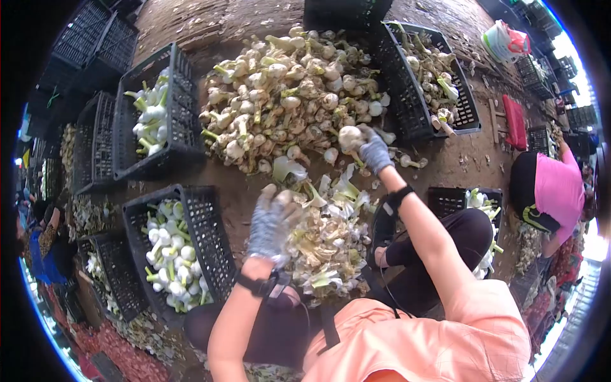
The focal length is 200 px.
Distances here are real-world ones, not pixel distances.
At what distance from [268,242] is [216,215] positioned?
1.425 feet

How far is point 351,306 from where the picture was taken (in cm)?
40.9

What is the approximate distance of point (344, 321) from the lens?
377 millimetres

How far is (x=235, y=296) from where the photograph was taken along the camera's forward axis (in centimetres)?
27.8

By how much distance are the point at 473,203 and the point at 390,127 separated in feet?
1.46

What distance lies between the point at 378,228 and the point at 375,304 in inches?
12.10

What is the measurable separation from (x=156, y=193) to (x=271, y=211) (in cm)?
41.3

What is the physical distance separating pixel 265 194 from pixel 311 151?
12.79 inches

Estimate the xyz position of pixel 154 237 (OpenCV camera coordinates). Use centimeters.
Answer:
(-52.2, 14.2, 47.9)

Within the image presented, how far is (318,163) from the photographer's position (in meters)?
0.68

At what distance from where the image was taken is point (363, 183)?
2.320 ft

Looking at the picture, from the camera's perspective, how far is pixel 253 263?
0.978 ft

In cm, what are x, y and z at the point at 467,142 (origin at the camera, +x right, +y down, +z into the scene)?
(83.6, -27.9, 78.5)

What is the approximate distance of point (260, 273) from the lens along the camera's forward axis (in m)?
0.30

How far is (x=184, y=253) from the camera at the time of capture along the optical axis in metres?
0.50

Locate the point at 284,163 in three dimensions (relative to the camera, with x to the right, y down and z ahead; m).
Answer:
(-0.088, -0.097, 0.608)

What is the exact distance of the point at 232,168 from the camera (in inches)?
27.50
